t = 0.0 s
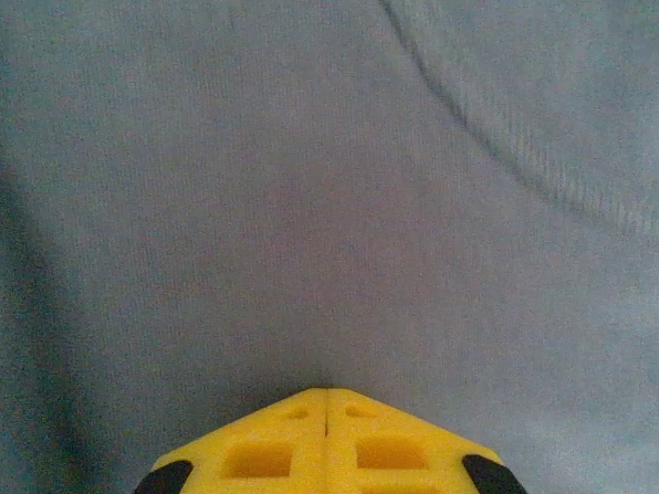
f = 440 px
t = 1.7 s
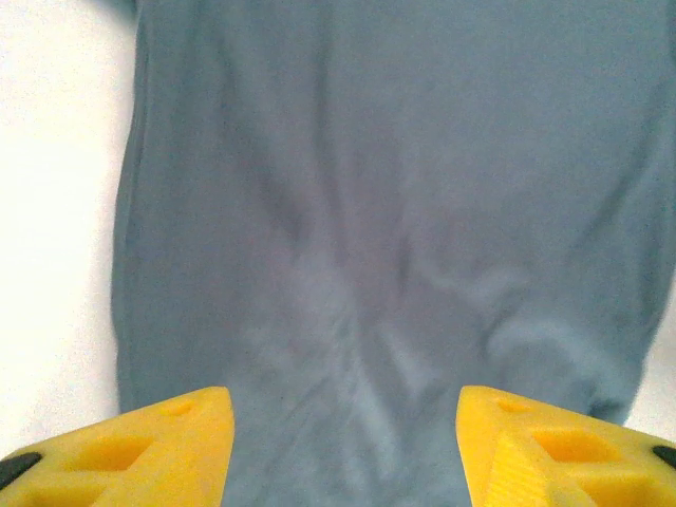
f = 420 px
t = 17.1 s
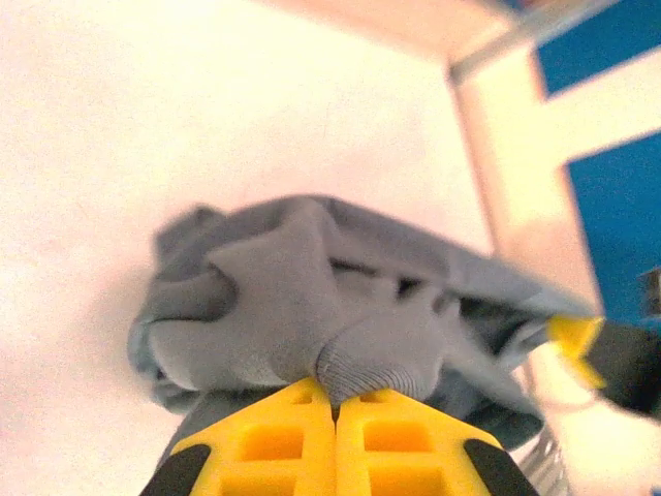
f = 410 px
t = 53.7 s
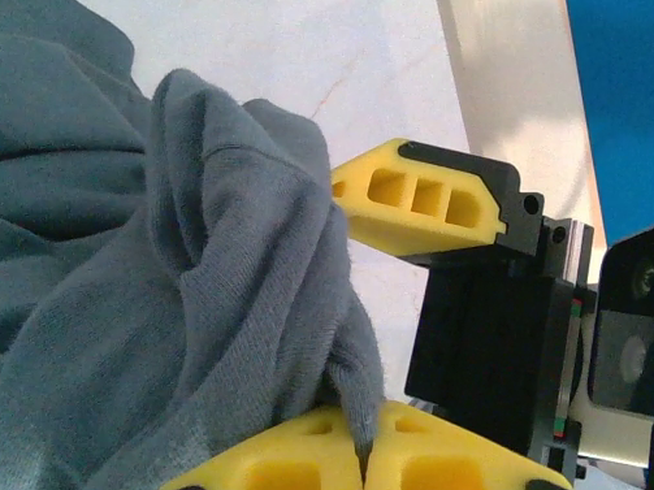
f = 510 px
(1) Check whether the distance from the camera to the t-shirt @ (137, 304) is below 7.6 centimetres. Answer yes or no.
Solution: No
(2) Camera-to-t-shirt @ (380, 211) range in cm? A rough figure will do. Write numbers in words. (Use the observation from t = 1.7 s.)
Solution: Twenty-six centimetres
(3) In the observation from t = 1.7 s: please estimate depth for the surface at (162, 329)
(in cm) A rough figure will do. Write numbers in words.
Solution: Twenty-one centimetres
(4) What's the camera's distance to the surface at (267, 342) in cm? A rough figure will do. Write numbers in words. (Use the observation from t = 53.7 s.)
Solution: Nine centimetres
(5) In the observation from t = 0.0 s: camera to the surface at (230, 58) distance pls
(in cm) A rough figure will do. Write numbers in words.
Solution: Eight centimetres
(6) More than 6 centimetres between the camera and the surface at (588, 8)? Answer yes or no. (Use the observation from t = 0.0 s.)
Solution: Yes
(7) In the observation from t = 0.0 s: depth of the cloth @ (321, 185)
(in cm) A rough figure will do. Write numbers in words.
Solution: Nine centimetres
